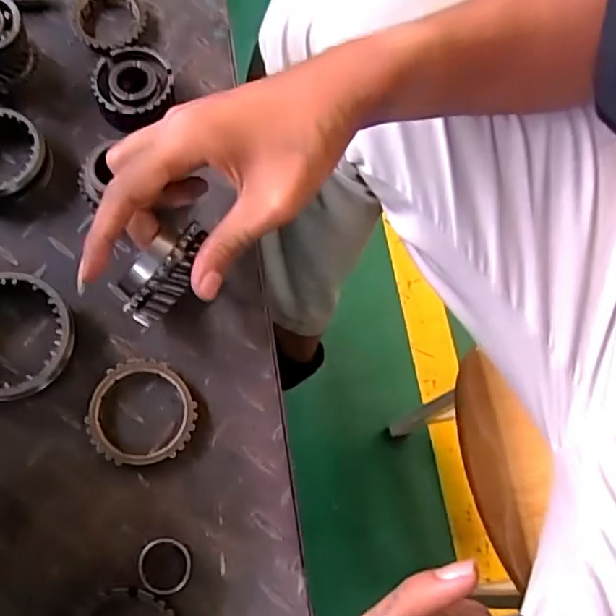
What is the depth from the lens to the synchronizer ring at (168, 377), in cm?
35.2
